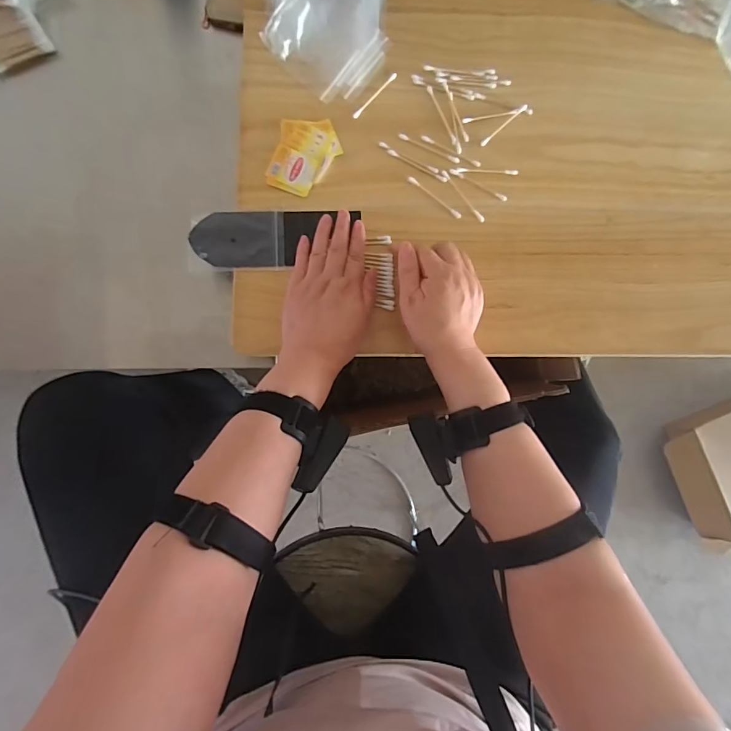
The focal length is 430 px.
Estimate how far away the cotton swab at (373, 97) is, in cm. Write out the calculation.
Edge pixels: (396, 73), (353, 118)
Real size ≈ 7.1 cm
Apparent size = √((396 - 353)² + (118 - 73)²) = 62 px
Distance from the camera = focal length · real size / apparent size = 430 · 7.1 / 62 = 49.2 cm
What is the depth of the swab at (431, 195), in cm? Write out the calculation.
Edge pixels: (407, 176), (461, 218)
Real size ≈ 7.6 cm
Apparent size = √((461 - 407)² + (218 - 176)²) = 68 px
Distance from the camera = focal length · real size / apparent size = 430 · 7.6 / 68 = 48.1 cm
